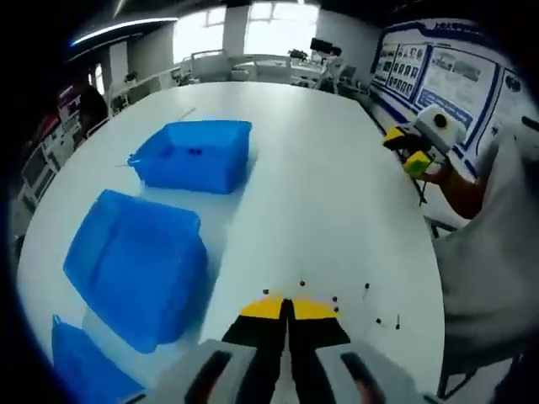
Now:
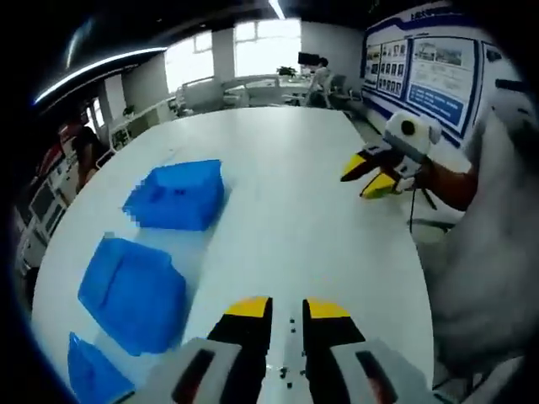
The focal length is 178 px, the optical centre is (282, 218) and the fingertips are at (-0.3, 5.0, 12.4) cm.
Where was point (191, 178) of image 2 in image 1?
[213, 137]
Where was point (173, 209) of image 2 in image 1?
[190, 168]
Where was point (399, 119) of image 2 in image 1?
[433, 111]
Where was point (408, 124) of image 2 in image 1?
[441, 118]
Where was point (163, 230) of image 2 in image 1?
[175, 190]
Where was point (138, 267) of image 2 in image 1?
[147, 230]
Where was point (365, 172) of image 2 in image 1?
[401, 147]
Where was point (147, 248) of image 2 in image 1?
[165, 207]
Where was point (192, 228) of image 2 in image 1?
[214, 190]
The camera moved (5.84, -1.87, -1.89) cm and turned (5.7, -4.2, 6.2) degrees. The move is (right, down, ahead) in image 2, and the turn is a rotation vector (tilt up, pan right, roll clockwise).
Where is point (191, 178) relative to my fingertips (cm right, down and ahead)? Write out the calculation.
Match in image 1: (213, 137)
Lens distortion: large, but it mostly cancels out here
Without the rotation = (213, 137) rotated by (-5.7, 4.2, -6.2) degrees = (223, 166)
Shift in x = 223 - 191 = 32 px
Pixels from centre = 223 - 282 = -59 px
Depth = (focal length × move right - pixels from centre × move ahead) / shift = (178 × 5.84 - (-59) × (-1.89)) / 32 = (1039.52 - 111.51) / 32 = 928.01 / 32 = 29.0 cm
Right of the camera ≈ -16.6 cm
Down from the camera ≈ -7.3 cm
From the fingertips = (right, down, depth) - fingertips = (-16.6, -7.3, 29.0) - (-0.3, 5.0, 12.4) = (-16.3, -12.3, 16.6) cm
Between the fingers? no
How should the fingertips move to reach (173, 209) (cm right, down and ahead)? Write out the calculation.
Match in image 1: (190, 168)
Lens distortion: too large to triangulate
Estimated depth ≈ 20.8 cm
Right of the camera ≈ -14.6 cm
Down from the camera ≈ -1.3 cm
From the fingertips = (right, down, depth) - fingertips = (-14.6, -1.3, 20.8) - (-0.3, 5.0, 12.4) = (-14.3, -6.3, 8.4) cm
Between the fingers? no
